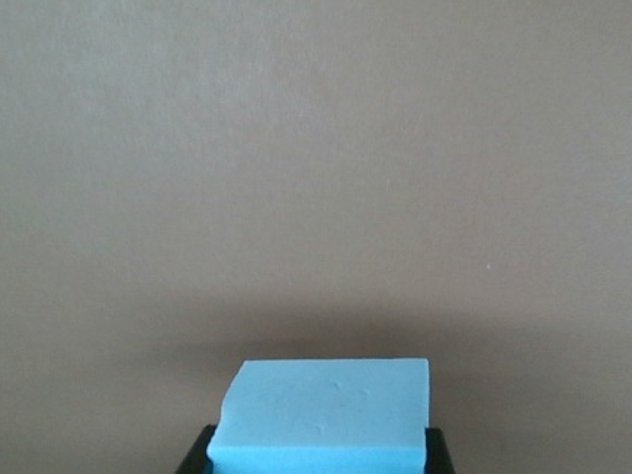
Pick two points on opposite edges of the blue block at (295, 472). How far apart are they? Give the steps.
Real span ≈ 5.1 cm
Edge pixels: (214, 472), (423, 472)
Apparent span = 423 - 214 = 209 px
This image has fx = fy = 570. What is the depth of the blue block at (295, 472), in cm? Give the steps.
Distance = focal length · real span / apparent span = 570 · 5.1 / 209 = 13.9 cm
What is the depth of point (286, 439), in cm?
13.9
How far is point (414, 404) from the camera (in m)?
0.154
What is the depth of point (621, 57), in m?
0.216
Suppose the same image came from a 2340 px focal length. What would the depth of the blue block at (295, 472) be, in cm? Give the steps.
Distance = focal length · real span / apparent span = 2340 · 5.1 / 209 = 57.1 cm
